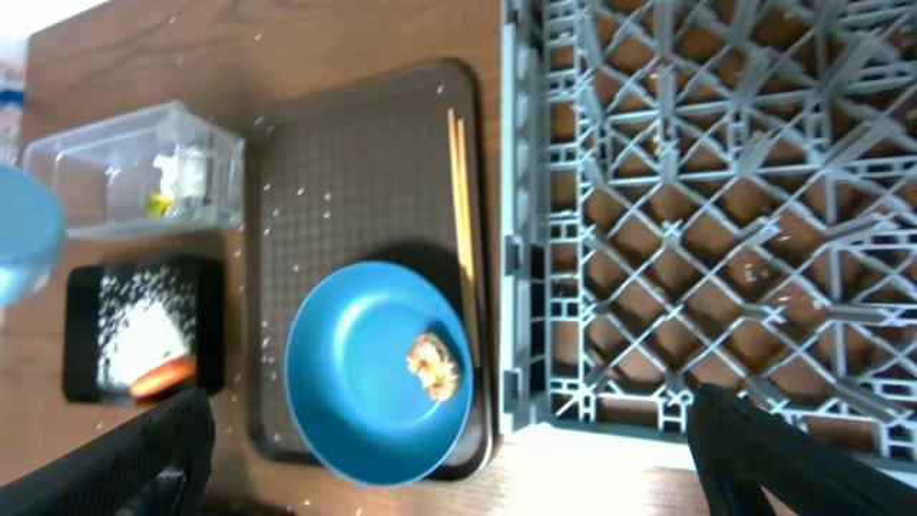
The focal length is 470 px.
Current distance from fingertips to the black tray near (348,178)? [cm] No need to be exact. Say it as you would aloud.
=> forty-five centimetres
